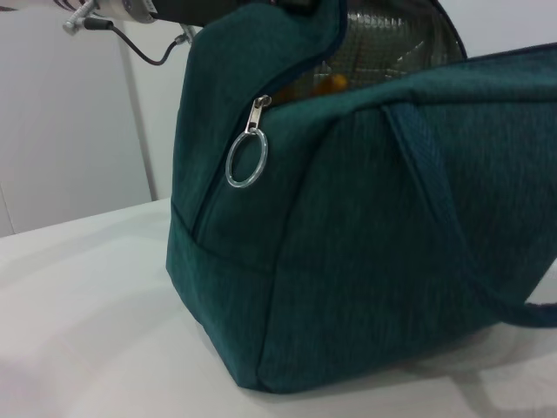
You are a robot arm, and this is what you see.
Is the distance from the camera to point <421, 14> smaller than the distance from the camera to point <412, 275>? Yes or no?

No.

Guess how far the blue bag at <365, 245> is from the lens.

Around 0.23 m.

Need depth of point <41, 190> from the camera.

Around 1.38 m.

